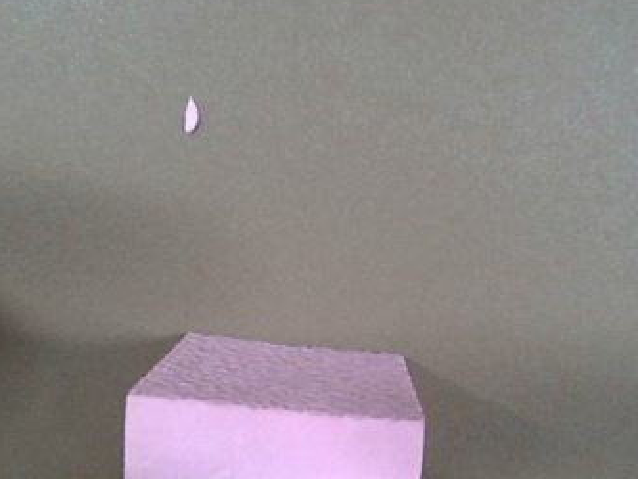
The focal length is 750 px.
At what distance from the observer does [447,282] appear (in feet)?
0.646

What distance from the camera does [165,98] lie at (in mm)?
195

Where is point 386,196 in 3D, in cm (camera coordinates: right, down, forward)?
(1.8, -1.1, 19.5)

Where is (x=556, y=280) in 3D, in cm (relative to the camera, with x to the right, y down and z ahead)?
(6.3, 1.1, 19.6)

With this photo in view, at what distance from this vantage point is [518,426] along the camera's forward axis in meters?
0.200

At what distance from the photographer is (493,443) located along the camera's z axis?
0.200 m

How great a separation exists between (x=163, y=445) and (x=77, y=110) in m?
0.097

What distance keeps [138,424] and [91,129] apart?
0.287ft

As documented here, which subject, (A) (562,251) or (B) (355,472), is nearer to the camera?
(B) (355,472)

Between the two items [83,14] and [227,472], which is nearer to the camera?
[227,472]

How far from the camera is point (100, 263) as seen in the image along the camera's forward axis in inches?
7.86

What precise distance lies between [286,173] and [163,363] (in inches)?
2.32

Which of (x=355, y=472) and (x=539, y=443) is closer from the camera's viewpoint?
(x=355, y=472)

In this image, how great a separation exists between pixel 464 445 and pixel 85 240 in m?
0.117

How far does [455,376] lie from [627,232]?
59 millimetres

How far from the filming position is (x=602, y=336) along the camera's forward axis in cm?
19.7

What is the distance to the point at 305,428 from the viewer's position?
5.56 inches

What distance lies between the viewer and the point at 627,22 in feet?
0.620

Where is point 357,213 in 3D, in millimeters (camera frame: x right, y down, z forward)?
(10, -7, 196)

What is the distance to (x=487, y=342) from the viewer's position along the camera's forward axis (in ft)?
0.650

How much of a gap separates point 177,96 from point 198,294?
0.052 meters
